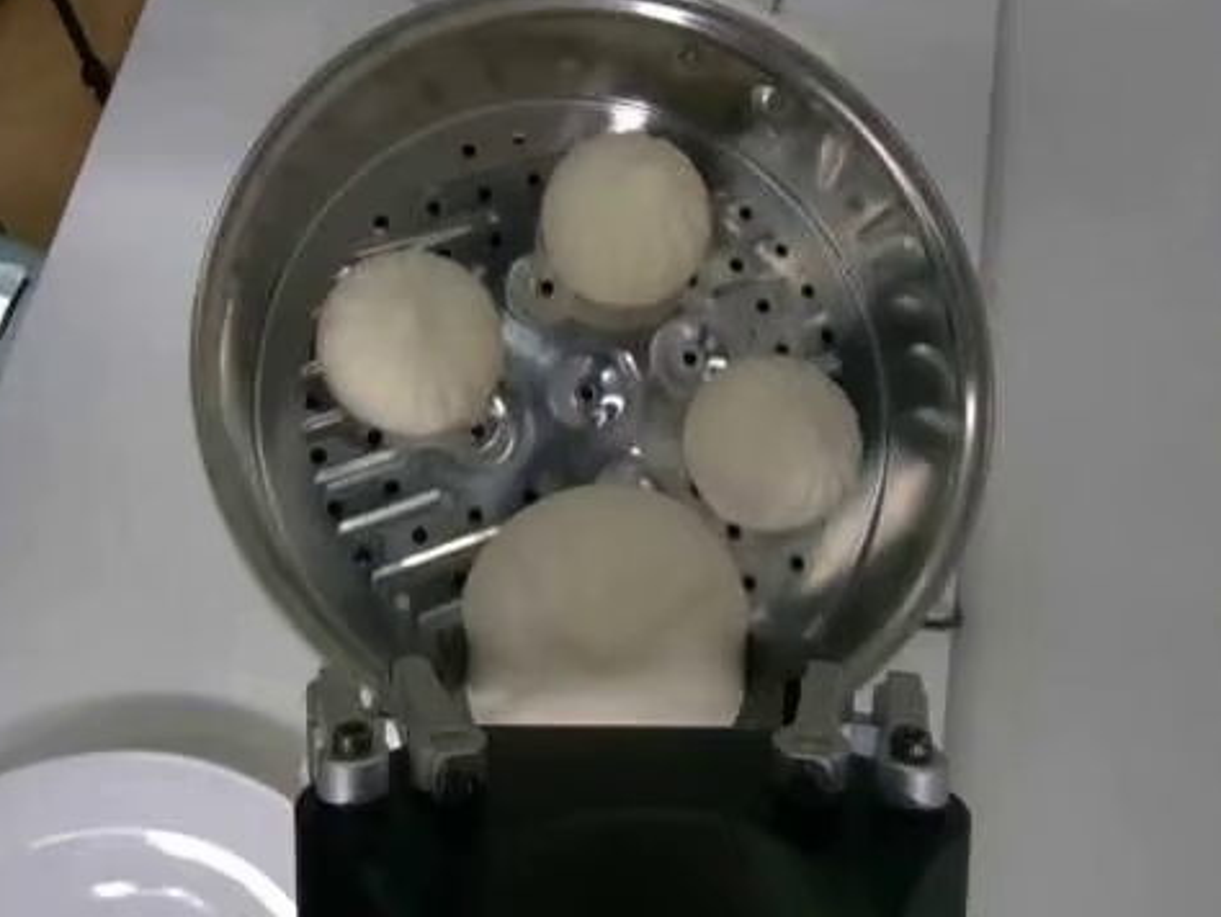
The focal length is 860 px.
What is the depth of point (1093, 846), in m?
0.492
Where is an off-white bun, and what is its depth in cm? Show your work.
Pixel: (408, 315)
Endpoints: (391, 253), (428, 435)
Apparent size = √((428 - 391)² + (435 - 253)²) = 186 px
True size ≈ 7.3 cm
Depth = focal length · true size / apparent size = 860 · 7.3 / 186 = 33.8 cm
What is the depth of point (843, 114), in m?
0.341
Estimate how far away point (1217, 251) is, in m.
0.605
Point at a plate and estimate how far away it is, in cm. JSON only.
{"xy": [104, 833], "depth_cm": 42.8}
